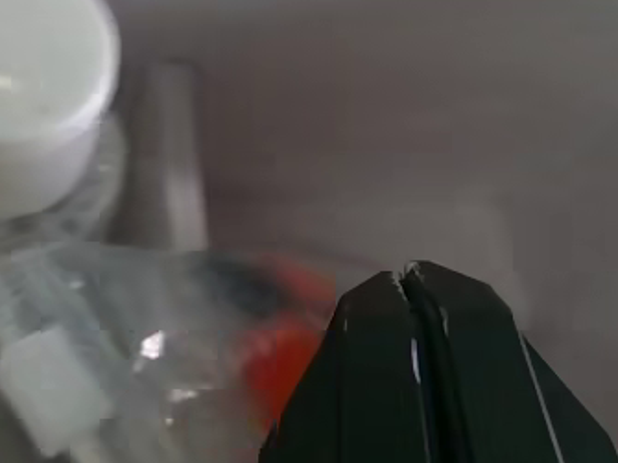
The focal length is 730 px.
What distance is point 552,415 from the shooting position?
0.063m

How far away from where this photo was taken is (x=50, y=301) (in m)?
0.091

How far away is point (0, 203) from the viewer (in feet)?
0.281

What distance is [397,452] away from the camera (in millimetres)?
61

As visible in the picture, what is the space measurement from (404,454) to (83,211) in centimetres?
5.5

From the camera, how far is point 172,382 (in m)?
0.086

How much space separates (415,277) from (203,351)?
2.8 cm

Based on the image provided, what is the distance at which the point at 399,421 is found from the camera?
6.3cm

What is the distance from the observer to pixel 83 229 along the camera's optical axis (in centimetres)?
9.6

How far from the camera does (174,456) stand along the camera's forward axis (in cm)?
8.1

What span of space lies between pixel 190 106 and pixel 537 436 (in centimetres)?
8.7

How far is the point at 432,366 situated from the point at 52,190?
0.161 feet

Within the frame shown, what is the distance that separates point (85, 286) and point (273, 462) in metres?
0.040

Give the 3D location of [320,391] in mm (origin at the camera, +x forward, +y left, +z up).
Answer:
(71, -1, -16)

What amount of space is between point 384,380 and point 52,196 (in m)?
0.047

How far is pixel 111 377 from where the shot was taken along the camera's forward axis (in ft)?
0.277

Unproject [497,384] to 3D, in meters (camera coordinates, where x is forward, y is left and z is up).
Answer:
(0.066, -0.017, -0.014)

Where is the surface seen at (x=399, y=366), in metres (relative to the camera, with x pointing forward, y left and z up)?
(0.070, -0.009, -0.013)
